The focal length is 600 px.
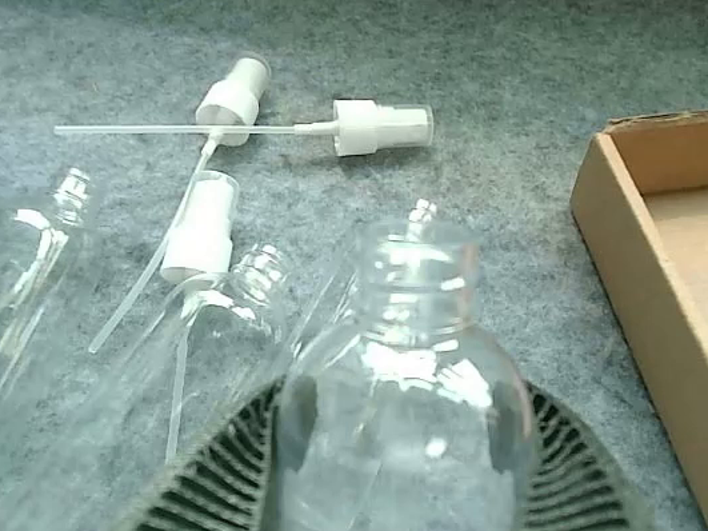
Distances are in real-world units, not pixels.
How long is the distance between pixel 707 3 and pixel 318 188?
0.796 ft

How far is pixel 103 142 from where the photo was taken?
269 mm

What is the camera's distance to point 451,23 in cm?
31.0

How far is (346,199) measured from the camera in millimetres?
249

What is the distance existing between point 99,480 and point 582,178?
19.6cm

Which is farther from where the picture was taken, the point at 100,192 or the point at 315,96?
the point at 315,96

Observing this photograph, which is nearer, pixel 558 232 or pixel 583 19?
pixel 558 232

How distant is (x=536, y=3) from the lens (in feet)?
1.042

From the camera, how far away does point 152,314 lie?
0.222 m

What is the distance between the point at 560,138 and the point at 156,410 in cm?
20.0

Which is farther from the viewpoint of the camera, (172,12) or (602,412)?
(172,12)

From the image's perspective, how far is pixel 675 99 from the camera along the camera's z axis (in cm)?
27.9

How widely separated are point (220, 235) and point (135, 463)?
0.080 m

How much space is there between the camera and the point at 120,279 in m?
0.230

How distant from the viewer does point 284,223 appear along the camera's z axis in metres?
0.243

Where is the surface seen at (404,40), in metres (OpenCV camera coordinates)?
(0.026, -0.113, 0.304)

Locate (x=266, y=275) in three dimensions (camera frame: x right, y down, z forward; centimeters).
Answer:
(-3.3, 0.4, 22.6)

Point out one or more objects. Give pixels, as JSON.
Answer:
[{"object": "held bottle", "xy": [404, 354]}]
